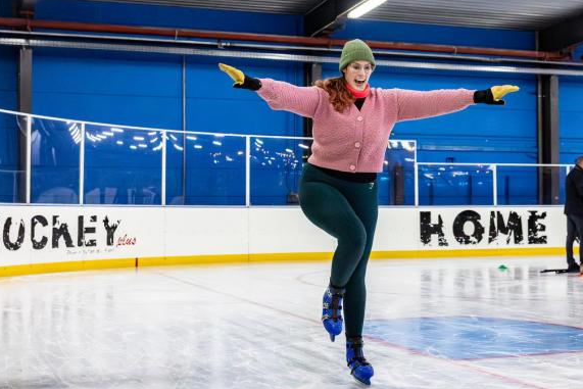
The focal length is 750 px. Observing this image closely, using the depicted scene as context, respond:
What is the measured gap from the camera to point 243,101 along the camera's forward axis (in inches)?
736

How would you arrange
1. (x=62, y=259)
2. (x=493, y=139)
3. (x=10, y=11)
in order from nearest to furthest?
(x=62, y=259)
(x=10, y=11)
(x=493, y=139)

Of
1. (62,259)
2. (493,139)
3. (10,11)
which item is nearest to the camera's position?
(62,259)

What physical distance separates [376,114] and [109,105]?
47.9ft

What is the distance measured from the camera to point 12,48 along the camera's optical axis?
16822 mm

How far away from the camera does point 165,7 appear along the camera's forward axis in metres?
18.3

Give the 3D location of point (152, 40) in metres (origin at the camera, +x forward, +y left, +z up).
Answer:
(17.24, 3.20, 3.56)

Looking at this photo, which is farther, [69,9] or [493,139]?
[493,139]

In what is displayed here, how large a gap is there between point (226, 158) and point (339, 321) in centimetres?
1132

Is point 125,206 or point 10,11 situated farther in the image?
point 10,11

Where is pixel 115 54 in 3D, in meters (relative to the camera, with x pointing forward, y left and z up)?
(17.72, 4.17, 3.32)

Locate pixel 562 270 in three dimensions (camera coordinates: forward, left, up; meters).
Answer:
(11.77, -4.22, -1.18)

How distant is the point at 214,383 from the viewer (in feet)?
12.5

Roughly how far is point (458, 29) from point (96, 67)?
990cm

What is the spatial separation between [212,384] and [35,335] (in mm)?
2214

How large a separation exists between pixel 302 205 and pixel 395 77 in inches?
652

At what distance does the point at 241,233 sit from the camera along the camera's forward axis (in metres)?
15.4

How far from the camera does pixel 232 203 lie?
49.6ft

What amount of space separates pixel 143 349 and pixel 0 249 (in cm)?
743

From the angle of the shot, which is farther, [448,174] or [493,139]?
[493,139]

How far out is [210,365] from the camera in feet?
14.1

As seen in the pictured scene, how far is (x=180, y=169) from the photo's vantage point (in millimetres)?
14418

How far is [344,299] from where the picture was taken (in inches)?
154
